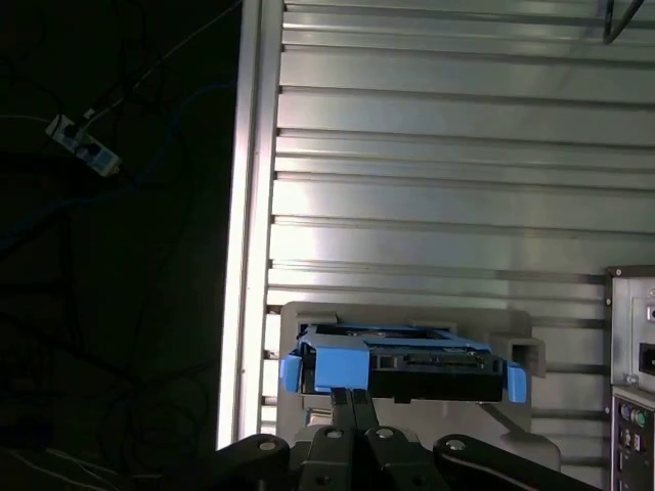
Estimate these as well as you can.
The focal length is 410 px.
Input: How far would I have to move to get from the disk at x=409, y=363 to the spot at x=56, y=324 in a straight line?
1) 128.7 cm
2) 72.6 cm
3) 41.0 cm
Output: 1)
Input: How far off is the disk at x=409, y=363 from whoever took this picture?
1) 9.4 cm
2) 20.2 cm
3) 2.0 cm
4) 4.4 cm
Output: 2)
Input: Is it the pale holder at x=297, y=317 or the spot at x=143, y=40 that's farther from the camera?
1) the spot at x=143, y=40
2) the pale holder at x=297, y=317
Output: 1)
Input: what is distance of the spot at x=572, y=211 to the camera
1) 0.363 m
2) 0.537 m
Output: 1)
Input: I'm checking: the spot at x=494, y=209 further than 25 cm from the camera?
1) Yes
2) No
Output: 1)
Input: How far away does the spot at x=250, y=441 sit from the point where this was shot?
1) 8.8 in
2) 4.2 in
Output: 2)
